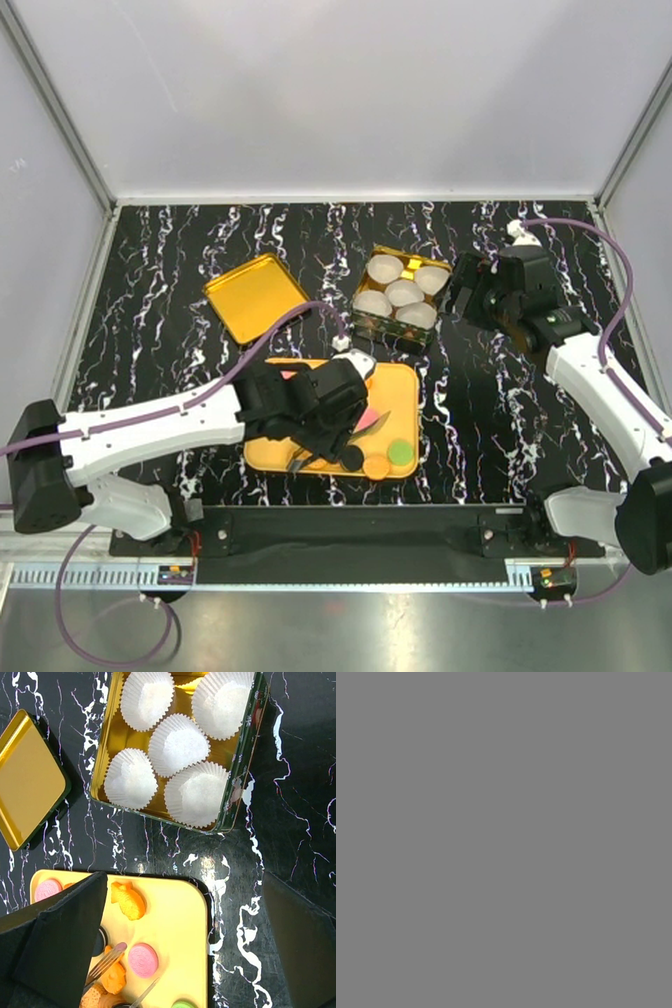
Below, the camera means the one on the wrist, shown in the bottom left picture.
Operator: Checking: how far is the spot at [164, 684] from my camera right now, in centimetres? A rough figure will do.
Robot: 31 cm
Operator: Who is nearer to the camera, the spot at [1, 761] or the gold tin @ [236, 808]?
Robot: the gold tin @ [236, 808]
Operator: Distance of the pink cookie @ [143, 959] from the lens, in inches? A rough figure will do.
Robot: 14 in
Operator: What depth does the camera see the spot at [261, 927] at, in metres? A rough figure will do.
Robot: 0.29 m
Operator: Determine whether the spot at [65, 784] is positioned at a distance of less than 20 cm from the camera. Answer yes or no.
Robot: no
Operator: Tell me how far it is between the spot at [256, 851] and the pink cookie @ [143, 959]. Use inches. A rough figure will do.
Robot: 8 in
